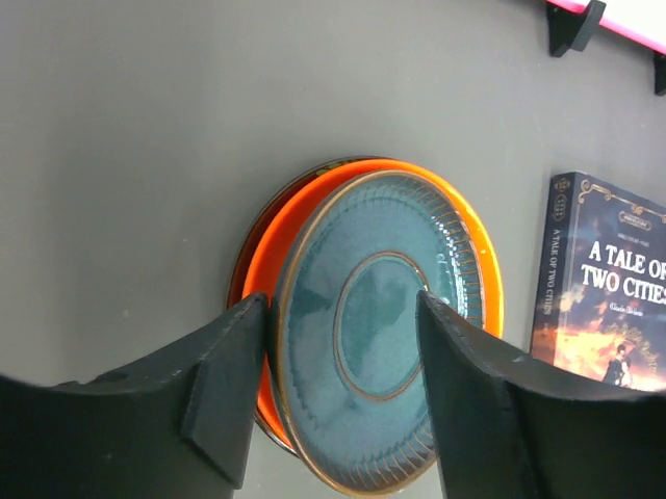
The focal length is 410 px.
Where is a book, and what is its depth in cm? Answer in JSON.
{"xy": [599, 311], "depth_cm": 28.5}
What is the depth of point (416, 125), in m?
0.24
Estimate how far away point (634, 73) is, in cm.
34.6
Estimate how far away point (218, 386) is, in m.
0.09
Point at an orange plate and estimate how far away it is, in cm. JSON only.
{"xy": [283, 231], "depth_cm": 17.1}
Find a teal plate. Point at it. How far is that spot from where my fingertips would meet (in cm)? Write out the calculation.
Where the fingertips would meet: pixel (340, 302), depth ≈ 14.9 cm
Teal plate: pixel (387, 238), depth ≈ 19.0 cm
Forward = object depth - fingertip depth = 19.0 - 14.9 = 4.1 cm
Right of the fingertips ≈ 2.2 cm
Down from the fingertips ≈ -2.5 cm
Straight-line distance = √(forward² + right² + down²) = √(4.1² + 2.2² + (-2.5)²) = 5.3 cm
